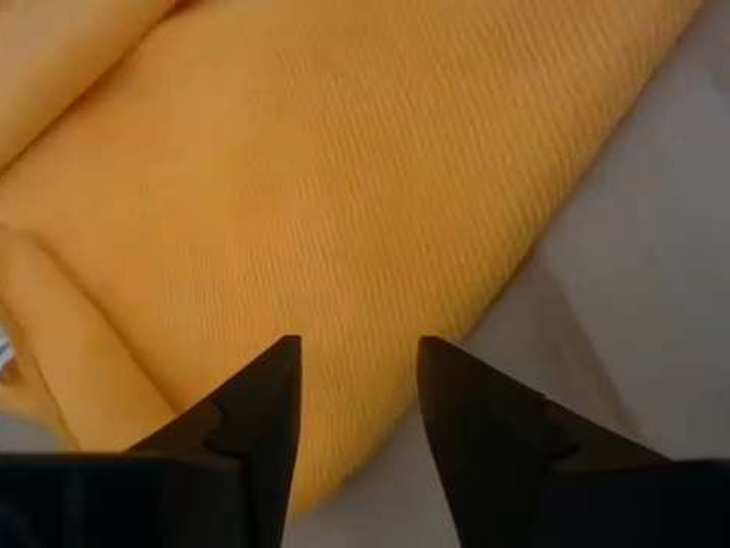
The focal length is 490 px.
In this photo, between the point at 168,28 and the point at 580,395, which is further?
the point at 168,28

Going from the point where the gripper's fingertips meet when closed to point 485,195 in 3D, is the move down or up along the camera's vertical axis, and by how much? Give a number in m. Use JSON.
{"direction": "up", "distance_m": 0.039}

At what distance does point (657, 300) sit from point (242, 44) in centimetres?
13.1

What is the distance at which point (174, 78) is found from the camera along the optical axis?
0.159 meters

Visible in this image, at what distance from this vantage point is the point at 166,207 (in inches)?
6.10

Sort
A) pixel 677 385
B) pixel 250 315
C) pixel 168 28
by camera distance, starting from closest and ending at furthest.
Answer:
pixel 677 385, pixel 250 315, pixel 168 28

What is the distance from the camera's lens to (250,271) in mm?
139

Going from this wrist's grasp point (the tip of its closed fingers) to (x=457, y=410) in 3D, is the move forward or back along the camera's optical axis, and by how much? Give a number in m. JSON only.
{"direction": "back", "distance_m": 0.022}

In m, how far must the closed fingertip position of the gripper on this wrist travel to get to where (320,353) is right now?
0.021

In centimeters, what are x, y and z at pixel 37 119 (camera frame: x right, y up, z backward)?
(-12.4, 5.9, -17.6)

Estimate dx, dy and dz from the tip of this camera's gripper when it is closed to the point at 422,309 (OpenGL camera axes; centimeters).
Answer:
(1.3, 1.1, -1.1)

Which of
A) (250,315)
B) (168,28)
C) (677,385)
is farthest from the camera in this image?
(168,28)

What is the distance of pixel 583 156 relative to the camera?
4.51 inches

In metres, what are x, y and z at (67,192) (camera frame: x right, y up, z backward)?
(-0.110, 0.030, -0.172)

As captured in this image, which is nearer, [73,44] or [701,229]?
[701,229]

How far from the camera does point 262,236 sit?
139 mm

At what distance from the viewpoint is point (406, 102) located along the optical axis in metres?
0.129

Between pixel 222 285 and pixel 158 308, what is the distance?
25mm

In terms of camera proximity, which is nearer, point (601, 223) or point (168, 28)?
point (601, 223)

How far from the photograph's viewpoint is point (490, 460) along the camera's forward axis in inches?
2.97

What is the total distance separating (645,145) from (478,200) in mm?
37

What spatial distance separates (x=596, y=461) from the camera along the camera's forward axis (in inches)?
2.32

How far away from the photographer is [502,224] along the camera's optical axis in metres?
0.117

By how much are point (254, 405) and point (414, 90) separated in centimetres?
9.3

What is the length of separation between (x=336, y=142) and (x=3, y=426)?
164mm

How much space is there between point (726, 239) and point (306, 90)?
0.348ft

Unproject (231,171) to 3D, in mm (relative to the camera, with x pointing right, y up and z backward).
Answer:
(-40, 31, -146)
